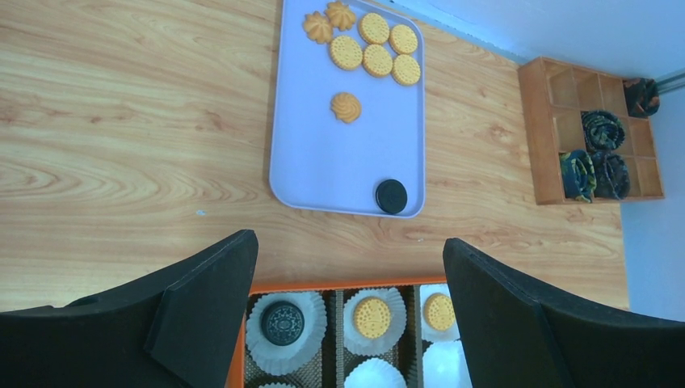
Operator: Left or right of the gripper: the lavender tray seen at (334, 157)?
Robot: left
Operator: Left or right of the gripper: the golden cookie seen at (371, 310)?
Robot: right
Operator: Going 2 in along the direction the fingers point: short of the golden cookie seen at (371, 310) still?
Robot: yep
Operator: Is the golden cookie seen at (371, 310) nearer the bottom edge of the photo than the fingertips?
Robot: yep
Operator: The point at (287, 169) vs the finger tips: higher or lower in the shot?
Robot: higher
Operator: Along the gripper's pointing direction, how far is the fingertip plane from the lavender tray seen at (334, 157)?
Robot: ~9.8 in
